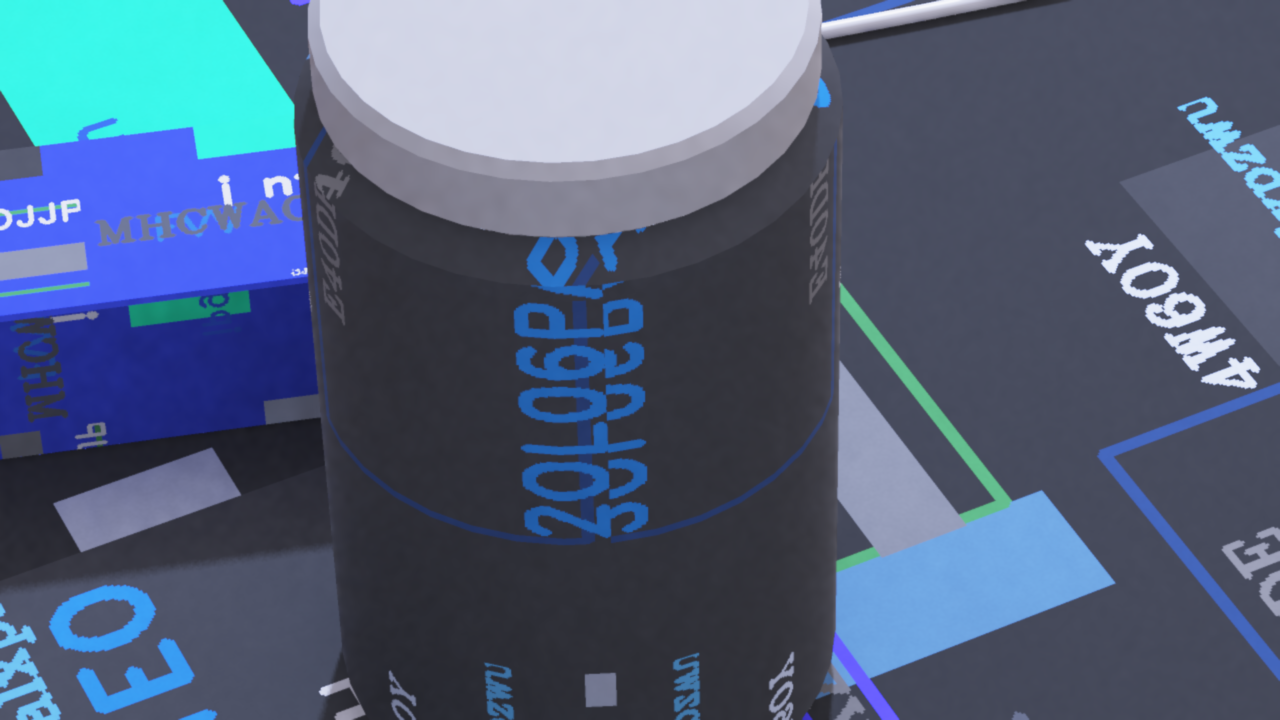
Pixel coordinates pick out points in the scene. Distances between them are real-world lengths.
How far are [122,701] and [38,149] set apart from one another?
113 millimetres

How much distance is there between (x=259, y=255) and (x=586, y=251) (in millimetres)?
154

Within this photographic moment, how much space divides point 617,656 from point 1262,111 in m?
0.227

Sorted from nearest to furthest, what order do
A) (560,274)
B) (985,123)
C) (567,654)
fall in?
(560,274) → (567,654) → (985,123)

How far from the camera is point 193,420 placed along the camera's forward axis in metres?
0.857

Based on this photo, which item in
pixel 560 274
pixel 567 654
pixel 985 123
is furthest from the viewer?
pixel 985 123

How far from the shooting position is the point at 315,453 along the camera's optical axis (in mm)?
856

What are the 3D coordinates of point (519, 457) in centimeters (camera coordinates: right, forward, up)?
(-1.9, 72.7, -1.5)

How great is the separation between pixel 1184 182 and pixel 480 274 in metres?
0.242

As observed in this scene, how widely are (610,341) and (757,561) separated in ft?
0.213

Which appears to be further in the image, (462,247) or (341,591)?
(341,591)

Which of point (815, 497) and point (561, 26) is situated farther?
point (815, 497)

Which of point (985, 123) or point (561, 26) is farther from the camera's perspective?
point (985, 123)

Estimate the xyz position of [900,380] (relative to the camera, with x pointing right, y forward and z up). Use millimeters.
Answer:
(48, 867, -4)

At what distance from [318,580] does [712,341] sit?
0.141 meters

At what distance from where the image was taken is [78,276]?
84.0 cm

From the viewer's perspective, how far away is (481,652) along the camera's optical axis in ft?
2.498

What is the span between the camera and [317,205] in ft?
2.369

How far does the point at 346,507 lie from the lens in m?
0.767

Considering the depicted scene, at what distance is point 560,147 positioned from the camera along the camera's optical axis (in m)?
0.694

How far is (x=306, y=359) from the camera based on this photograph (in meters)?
0.851

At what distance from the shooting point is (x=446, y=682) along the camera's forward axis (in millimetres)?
771

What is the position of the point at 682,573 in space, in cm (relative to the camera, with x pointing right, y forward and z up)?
(0.7, 74.9, -3.4)
